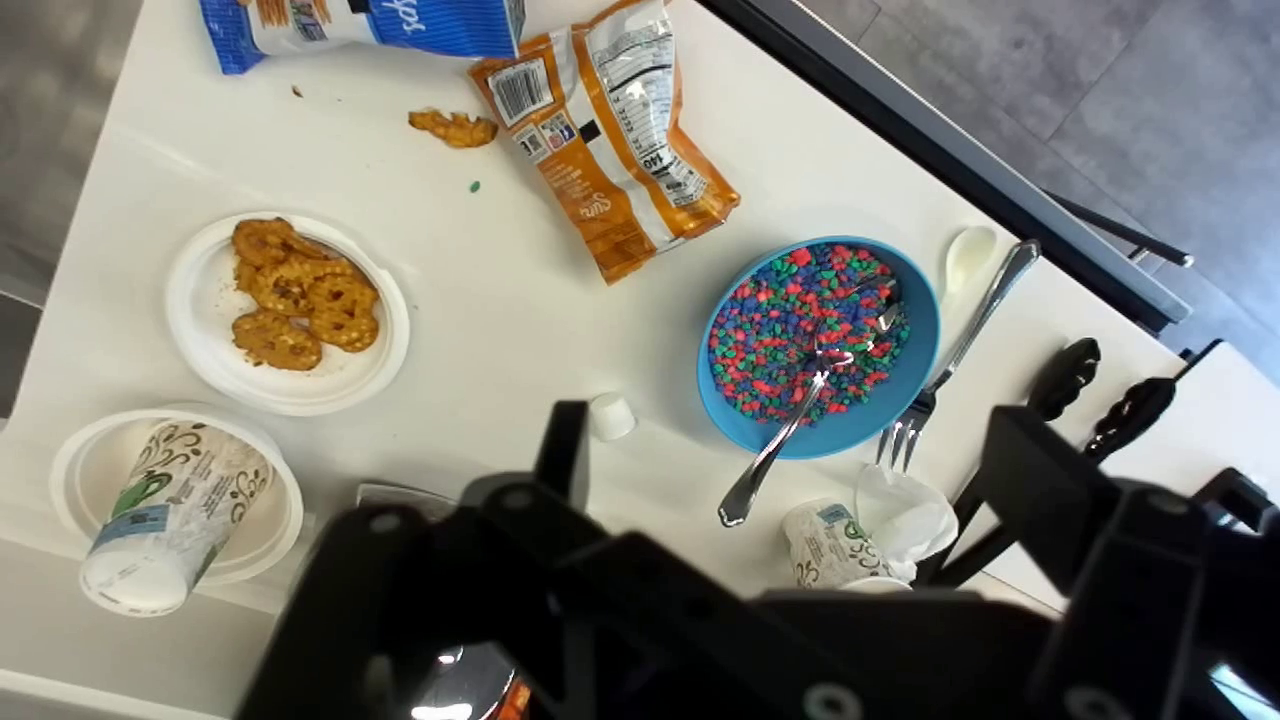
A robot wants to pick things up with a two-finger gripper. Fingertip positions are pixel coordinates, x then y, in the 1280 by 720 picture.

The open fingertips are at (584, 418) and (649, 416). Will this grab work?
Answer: Yes

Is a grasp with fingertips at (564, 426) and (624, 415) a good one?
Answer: No

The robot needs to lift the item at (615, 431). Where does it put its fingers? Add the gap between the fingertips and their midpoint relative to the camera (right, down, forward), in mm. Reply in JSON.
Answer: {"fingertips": [[585, 417], [645, 406]], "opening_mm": 48, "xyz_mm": [-23, 39, 582]}

